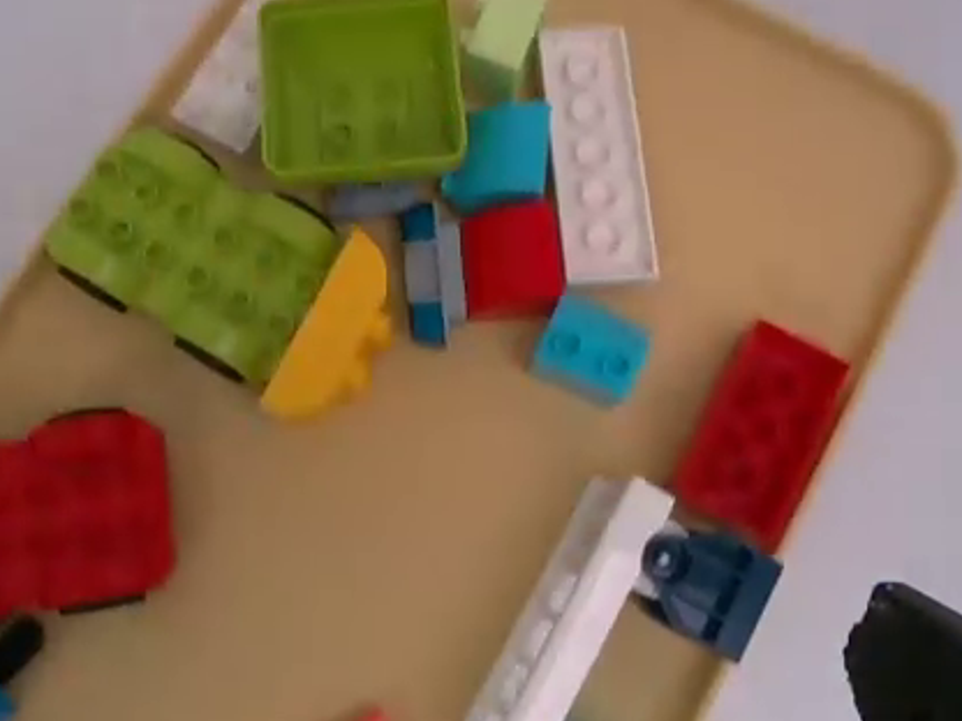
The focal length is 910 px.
If someone pokes the left side of the glossy red block at (768, 417) from the camera's perspective, does it slide closer or farther with respect to the green block at (364, 98)? farther
Copying the photo's arrangement of the yellow curved block at (348, 324) and the glossy red block at (768, 417) onto a shelf, which side would the glossy red block at (768, 417) occupy, left or right? right
Suppose the gripper picks items starting from the bottom of the frame and working up. Which of the yellow curved block at (348, 324) or the green block at (364, 98) does it pick first? the yellow curved block
